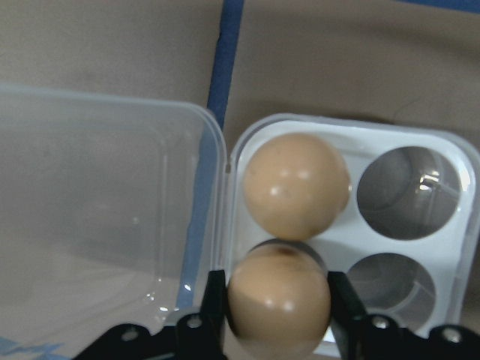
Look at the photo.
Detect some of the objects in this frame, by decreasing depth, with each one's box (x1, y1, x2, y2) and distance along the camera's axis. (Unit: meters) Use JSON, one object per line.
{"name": "clear plastic container", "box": [0, 86, 480, 359], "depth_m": 0.190}
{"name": "white egg tray", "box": [226, 114, 480, 336], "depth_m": 0.161}

